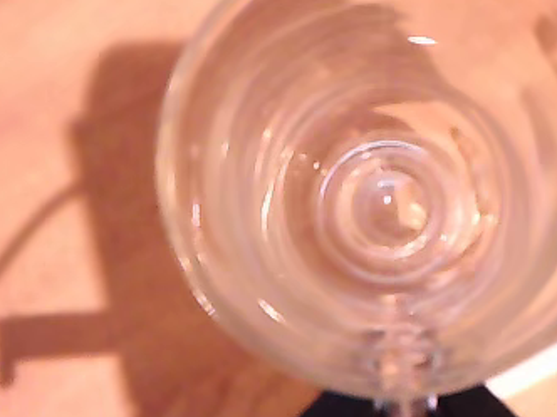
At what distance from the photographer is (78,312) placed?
0.822ft

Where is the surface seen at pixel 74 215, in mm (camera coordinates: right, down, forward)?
(-64, 2, 255)

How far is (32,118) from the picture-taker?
260mm

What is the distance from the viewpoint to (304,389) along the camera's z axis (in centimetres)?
24.5

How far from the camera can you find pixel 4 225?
0.255 meters

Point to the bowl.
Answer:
(393,166)

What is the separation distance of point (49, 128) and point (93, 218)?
0.033 m

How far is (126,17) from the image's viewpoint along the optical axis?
0.264 meters

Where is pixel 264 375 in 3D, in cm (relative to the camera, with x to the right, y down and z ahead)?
(-0.4, 5.4, 24.6)

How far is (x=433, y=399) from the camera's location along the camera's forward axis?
105 millimetres

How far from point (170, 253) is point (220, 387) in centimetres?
4.6

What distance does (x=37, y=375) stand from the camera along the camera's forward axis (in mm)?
248

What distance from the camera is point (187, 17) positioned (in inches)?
10.38
